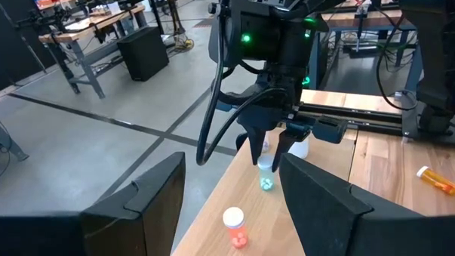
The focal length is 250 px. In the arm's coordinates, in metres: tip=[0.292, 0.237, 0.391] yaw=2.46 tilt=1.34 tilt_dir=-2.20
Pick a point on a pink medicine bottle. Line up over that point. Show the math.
Pink medicine bottle: pixel (232, 217)
Going straight down, the gripper lands: below the image
Error right in the image: about -0.030 m
Error up in the image: about 0.110 m
Image right, in the arm's axes = (cos(yaw), sin(yaw)) = (cos(2.46), sin(2.46)) = (-0.777, 0.630)
Image up, in the arm's axes = (-sin(yaw), cos(yaw)) = (-0.630, -0.777)
Move = error right * image right + error up * image up = -0.030 * (-0.777, 0.630) + 0.110 * (-0.630, -0.777) = (-0.046, -0.104) m
New position = tip + move = (0.292, 0.237) + (-0.046, -0.104) = (0.246, 0.133) m
Distance to move = sqrt((-0.046)^2 + (-0.104)^2) = 0.114 m
Lined up before moving (within 0.02 m)? 0.114 >= 0.02, so no
